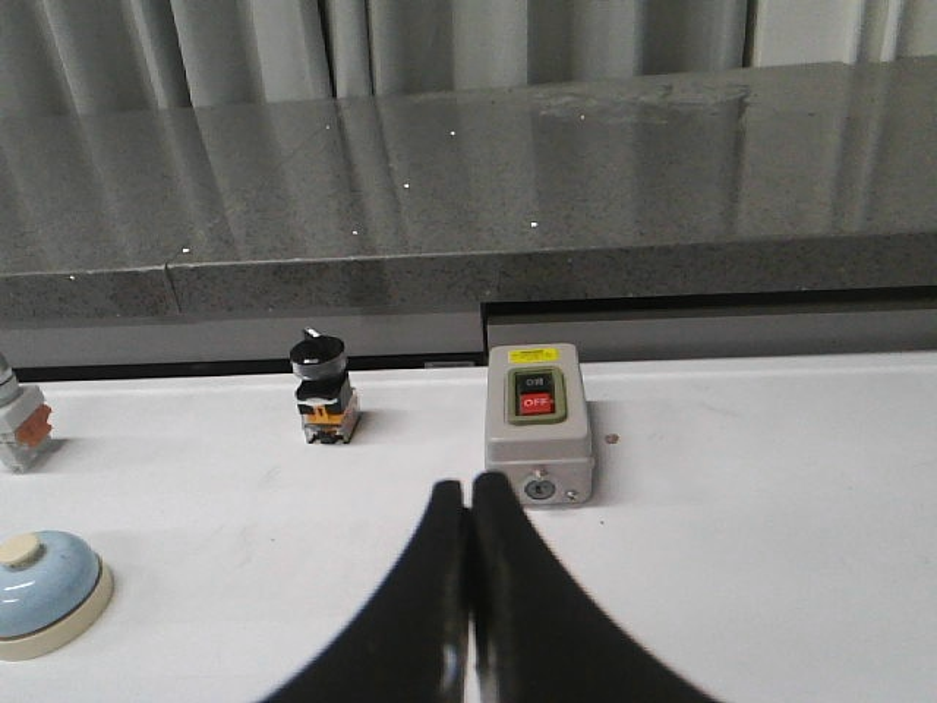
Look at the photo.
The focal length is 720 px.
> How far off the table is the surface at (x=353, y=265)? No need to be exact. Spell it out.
nine centimetres
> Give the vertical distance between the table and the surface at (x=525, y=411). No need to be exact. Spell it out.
five centimetres
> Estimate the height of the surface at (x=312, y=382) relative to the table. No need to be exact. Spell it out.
five centimetres
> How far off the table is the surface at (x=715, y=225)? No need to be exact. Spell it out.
nine centimetres
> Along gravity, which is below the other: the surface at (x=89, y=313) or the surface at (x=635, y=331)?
the surface at (x=635, y=331)
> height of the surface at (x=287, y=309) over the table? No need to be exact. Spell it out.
six centimetres
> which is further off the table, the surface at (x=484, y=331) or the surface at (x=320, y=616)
the surface at (x=484, y=331)
